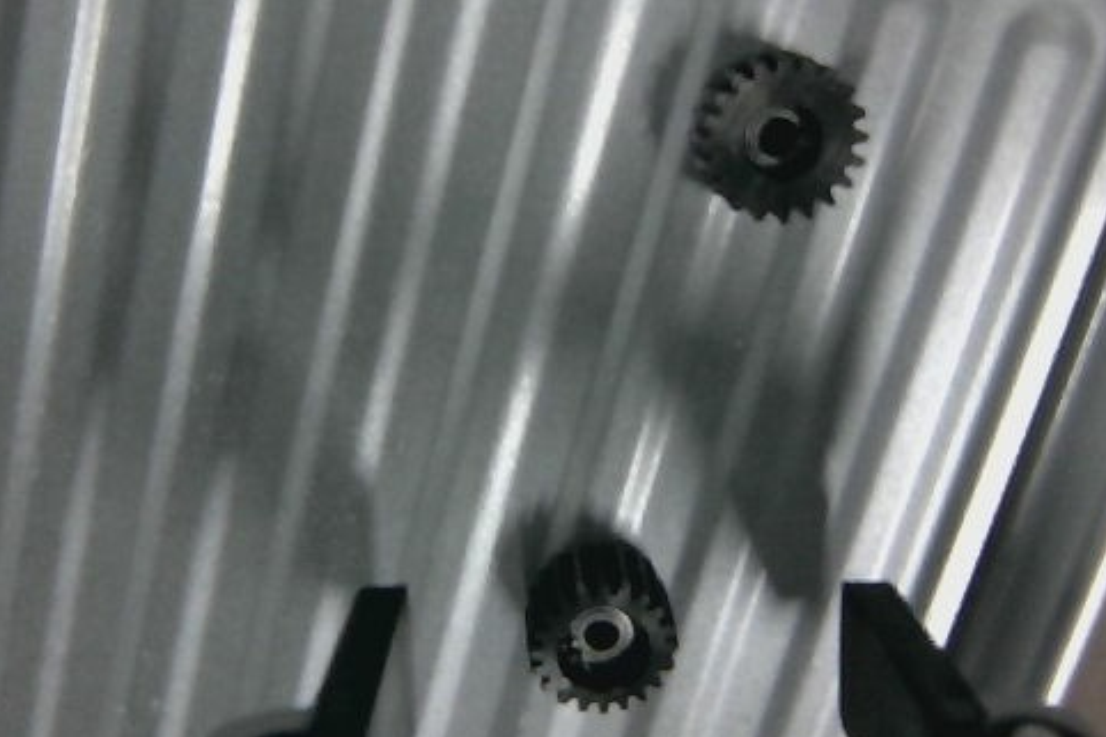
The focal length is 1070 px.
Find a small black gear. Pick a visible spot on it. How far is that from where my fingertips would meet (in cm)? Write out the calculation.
Where the fingertips would meet: at (622, 637), depth ~ 16.0 cm
Small black gear: at (597, 618), depth ~ 15.5 cm
Ahead = object depth - fingertip depth = 15.5 - 16.0 = -0.5 cm
Right of the fingertips ~ -0.4 cm
Down from the fingertips ~ -0.4 cm
Total distance = sqrt(ahead**2 + right**2 + down**2) = sqrt((-0.5)**2 + (-0.4)**2 + (-0.4)**2) = 0.8 cm
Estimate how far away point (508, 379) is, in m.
0.156
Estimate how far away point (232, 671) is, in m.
0.166
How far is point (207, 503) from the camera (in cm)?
16.0
